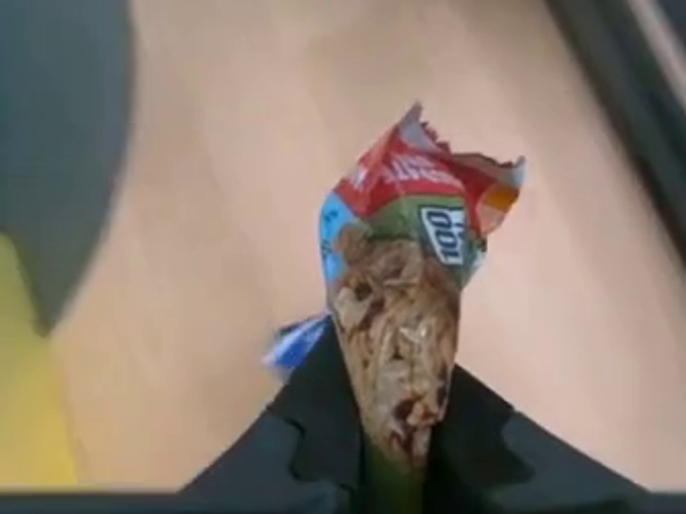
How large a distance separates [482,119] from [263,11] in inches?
4.00

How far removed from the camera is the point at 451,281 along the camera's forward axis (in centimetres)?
8.3

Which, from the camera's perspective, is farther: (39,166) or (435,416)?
(39,166)

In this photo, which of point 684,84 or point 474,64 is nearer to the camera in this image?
point 684,84

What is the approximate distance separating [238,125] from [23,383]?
0.424 feet

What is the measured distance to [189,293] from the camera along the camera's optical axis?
0.855 ft

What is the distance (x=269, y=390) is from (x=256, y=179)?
0.276ft

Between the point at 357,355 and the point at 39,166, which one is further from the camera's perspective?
the point at 39,166

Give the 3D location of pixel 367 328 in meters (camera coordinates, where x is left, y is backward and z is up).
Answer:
(-0.003, -0.079, -0.009)

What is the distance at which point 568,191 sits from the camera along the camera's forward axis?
258 millimetres

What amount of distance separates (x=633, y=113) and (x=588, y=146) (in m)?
0.019

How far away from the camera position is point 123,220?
266 mm

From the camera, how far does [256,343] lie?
25.7 centimetres

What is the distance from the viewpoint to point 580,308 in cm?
25.2

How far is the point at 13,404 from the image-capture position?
0.734ft

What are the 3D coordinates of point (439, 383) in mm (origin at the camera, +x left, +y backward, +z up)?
(-11, -77, -15)

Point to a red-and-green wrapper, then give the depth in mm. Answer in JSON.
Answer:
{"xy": [408, 293], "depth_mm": 80}

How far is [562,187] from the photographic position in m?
0.258
